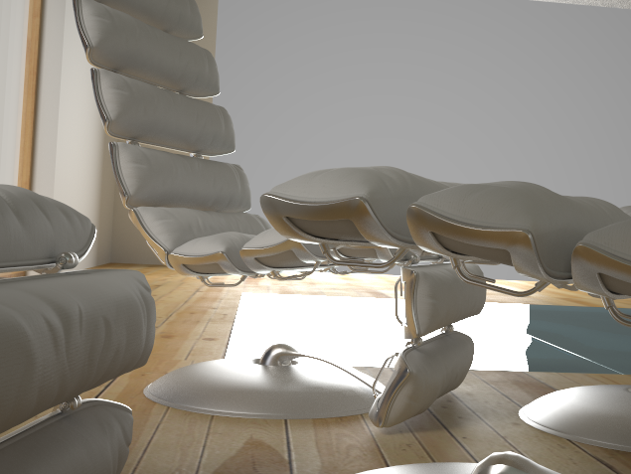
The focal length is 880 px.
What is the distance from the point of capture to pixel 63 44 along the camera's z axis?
520 centimetres

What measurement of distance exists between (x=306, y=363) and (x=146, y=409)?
39 cm

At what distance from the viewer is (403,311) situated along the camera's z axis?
407 cm

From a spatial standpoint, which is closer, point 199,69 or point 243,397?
point 243,397

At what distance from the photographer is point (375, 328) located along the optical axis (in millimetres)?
3319

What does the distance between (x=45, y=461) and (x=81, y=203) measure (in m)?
5.31

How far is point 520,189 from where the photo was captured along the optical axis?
32.4 inches

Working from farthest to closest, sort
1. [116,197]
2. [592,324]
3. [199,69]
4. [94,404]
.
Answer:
1. [116,197]
2. [592,324]
3. [199,69]
4. [94,404]

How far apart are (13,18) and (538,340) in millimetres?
3230

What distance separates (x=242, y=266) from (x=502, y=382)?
32.4 inches

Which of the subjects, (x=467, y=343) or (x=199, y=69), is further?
(x=199, y=69)

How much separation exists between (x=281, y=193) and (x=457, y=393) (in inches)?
50.2

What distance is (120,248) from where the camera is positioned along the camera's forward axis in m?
7.32

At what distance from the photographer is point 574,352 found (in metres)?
2.86

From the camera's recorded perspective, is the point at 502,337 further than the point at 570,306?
No

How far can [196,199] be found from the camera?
2.02 metres

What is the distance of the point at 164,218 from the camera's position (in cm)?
179

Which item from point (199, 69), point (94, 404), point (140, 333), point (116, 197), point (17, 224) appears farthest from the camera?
point (116, 197)

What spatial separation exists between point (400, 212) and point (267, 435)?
78 cm

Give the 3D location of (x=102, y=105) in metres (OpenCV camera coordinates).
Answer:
(-0.43, -0.27, 1.81)

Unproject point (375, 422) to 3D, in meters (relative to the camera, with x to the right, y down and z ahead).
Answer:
(0.11, 0.33, 1.59)

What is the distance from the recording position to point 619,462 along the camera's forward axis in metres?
1.45

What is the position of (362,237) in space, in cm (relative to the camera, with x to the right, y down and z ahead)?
(5, 0, 90)
